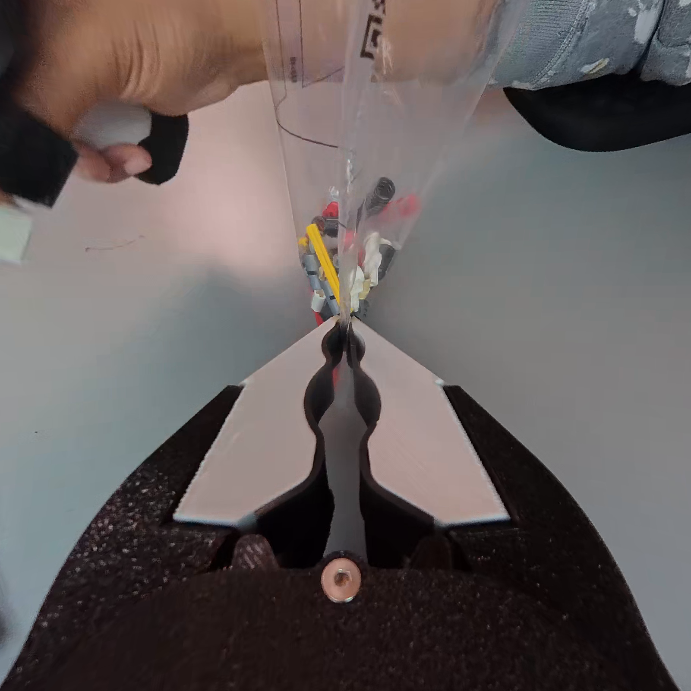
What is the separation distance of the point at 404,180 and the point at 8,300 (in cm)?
25.7

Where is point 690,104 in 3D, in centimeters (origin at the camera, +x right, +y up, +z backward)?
(23.6, 16.4, -24.0)

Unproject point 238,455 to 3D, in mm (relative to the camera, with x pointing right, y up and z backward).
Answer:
(-24, -24, -76)

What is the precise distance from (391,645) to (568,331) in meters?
0.190

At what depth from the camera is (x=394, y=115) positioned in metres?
0.079

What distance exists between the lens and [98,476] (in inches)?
6.57

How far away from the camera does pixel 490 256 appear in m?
0.215

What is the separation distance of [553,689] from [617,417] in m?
0.165

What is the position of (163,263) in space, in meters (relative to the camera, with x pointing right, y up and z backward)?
(-0.117, 0.052, -0.226)

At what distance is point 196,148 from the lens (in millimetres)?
280

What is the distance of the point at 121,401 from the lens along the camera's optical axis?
0.604ft

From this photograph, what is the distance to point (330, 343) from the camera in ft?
0.389

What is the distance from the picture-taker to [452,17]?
0.223 ft

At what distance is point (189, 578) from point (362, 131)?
0.090 meters

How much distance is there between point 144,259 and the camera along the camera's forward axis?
0.753 ft

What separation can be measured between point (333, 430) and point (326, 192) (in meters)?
0.112

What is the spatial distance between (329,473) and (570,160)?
0.878 ft

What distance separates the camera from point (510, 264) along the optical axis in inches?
8.30
